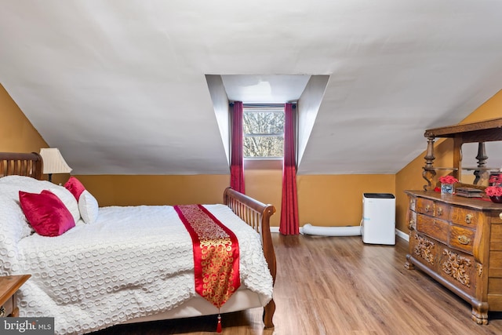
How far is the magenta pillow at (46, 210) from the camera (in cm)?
186.1
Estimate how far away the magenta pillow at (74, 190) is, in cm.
253.9
